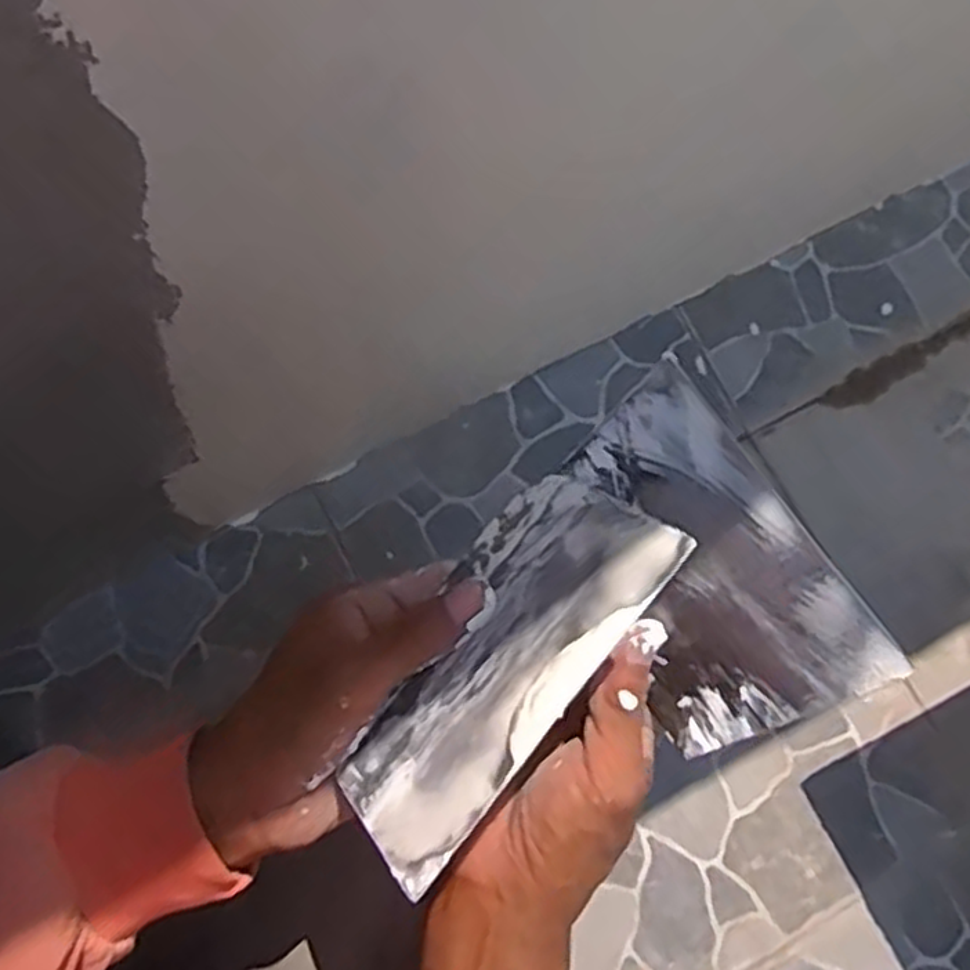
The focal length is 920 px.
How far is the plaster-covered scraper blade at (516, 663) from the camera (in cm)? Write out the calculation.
Opposite edges: (623, 499), (366, 833)
Physical size ≈ 14.9 cm
Size in pixels = √((623 − 366)² + (833 − 499)²) = 421 px
Depth = focal length × physical size / size in pixels = 920 × 14.9 / 421 = 32.6 cm
